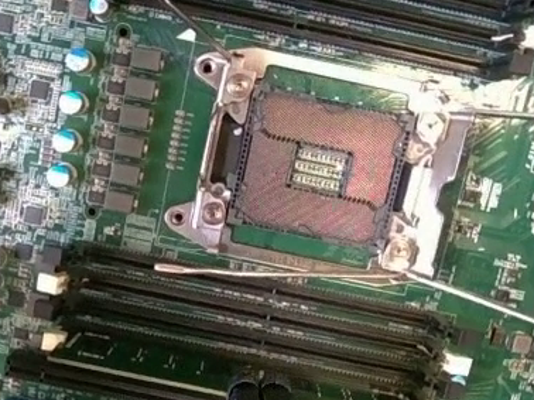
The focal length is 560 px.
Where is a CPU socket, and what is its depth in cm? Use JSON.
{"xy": [314, 184], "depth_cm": 20.5}
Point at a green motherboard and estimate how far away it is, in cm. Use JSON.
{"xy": [521, 212], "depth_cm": 20.6}
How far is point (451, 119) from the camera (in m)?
0.190
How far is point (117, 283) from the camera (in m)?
0.209
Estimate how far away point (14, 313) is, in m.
0.216
